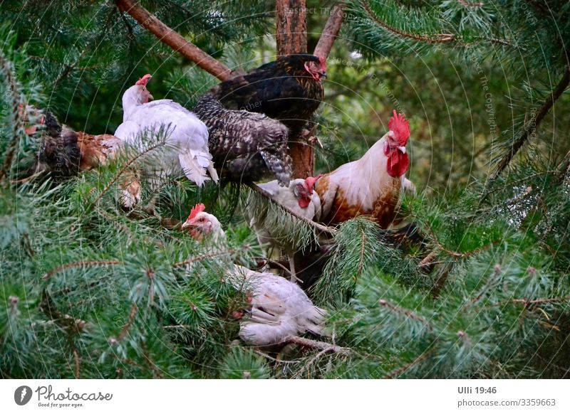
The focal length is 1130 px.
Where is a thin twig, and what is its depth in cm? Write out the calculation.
Pixel: (124, 170)
Edges: (87, 208), (161, 141)
Span in the image = √((161 − 87)² + (208 − 141)²) = 100 px
Actual span ≈ 25.5 cm
Depth = focal length × actual span ÷ span in the image = 1130 × 25.5 ÷ 100 = 288.1 cm
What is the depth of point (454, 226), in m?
3.07
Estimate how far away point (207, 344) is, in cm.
308.9
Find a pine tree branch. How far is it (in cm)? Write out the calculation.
Pixel: (293, 213)
Edges: (247, 184), (333, 235)
Span in the image = √((333 − 247)² + (235 − 184)²) = 100 px
Actual span ≈ 32.2 cm
Depth = focal length × actual span ÷ span in the image = 1130 × 32.2 ÷ 100 = 363.9 cm
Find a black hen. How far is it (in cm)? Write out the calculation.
Pixel: (278, 90)
Edges: (216, 97), (322, 85)
Span in the image = √((322 − 216)² + (97 − 85)²) = 107 px
Actual span ≈ 35.6 cm
Depth = focal length × actual span ÷ span in the image = 1130 × 35.6 ÷ 107 = 376.0 cm
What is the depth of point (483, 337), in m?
2.70
